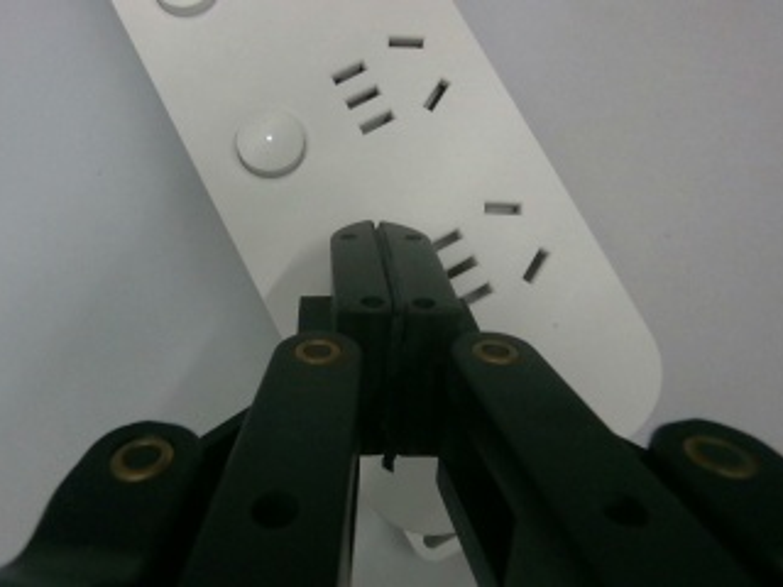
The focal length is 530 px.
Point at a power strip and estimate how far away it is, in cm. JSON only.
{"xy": [346, 116], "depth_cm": 11.3}
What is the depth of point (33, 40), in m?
0.149
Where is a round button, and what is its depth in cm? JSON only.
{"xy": [270, 138], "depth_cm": 11.1}
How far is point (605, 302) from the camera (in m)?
0.109
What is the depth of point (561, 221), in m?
0.111
